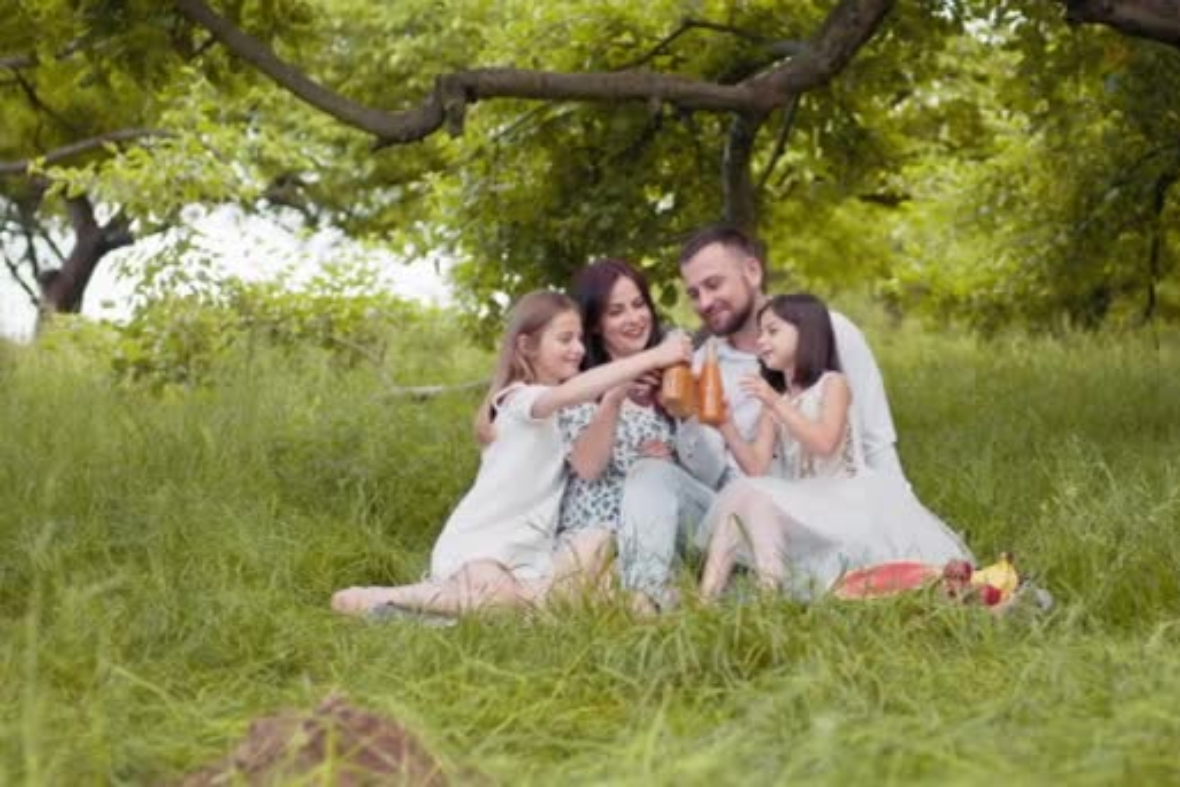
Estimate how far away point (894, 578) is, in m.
4.914
